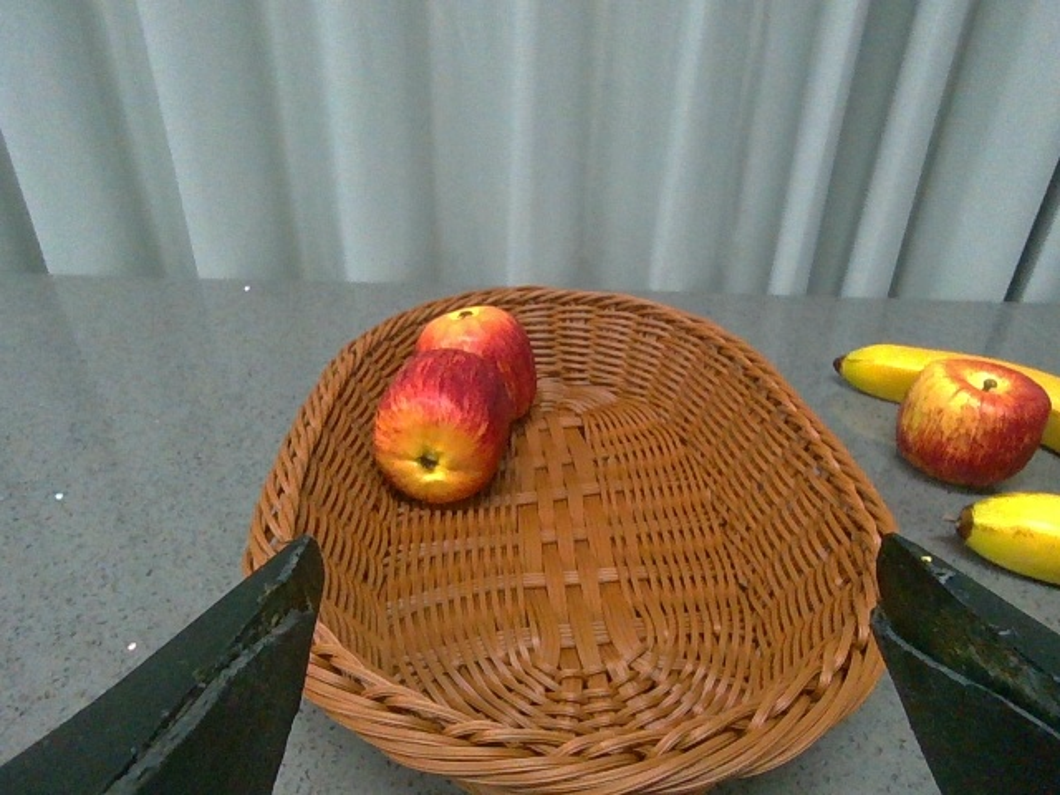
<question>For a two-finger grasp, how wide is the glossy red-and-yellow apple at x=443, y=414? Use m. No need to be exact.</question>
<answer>Somewhere near 0.06 meters.</answer>
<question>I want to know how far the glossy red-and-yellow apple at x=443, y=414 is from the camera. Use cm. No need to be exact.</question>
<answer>Roughly 30 centimeters.</answer>
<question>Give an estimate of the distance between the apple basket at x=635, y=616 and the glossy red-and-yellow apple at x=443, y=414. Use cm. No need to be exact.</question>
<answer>That's roughly 12 centimeters.</answer>
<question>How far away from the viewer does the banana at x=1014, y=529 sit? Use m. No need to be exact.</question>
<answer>Maybe 0.31 meters.</answer>
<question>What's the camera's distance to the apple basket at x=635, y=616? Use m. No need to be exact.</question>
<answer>0.27 meters from the camera.</answer>
